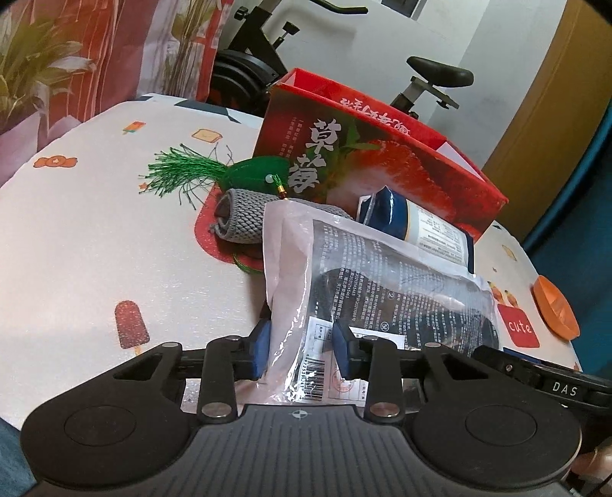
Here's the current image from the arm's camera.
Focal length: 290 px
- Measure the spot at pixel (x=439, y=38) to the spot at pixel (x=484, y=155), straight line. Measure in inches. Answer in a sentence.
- The Euclidean distance from the spot at pixel (x=439, y=38) to the spot at pixel (x=484, y=155) measures 25.5 inches.
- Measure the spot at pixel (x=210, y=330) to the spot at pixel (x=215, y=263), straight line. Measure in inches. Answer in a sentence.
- The Euclidean distance from the spot at pixel (x=210, y=330) to the spot at pixel (x=215, y=263) measures 2.5 inches.
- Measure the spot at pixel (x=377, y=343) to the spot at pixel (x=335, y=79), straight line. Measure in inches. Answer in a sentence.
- The Euclidean distance from the spot at pixel (x=377, y=343) to the spot at pixel (x=335, y=79) measures 49.0 inches.
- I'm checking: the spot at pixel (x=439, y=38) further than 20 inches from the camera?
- yes
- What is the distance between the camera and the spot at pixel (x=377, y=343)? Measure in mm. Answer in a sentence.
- The estimated depth of the spot at pixel (x=377, y=343) from the camera is 101 millimeters.
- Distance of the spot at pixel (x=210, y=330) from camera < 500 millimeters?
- yes
